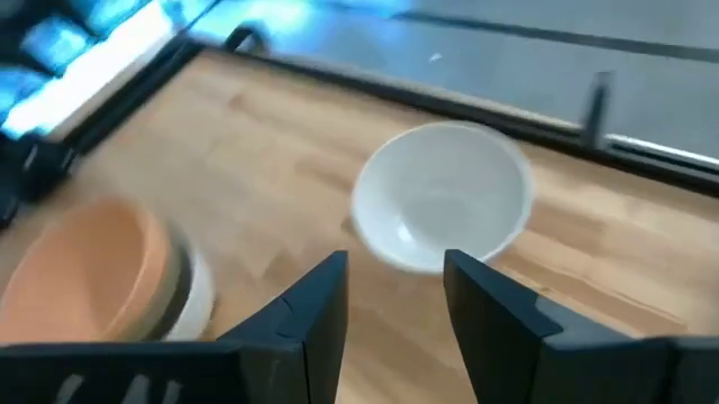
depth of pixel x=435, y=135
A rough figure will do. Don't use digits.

Thirty-six centimetres

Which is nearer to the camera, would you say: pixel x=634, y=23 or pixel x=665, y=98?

Pixel x=665, y=98

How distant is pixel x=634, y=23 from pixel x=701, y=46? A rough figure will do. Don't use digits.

Twenty-eight centimetres

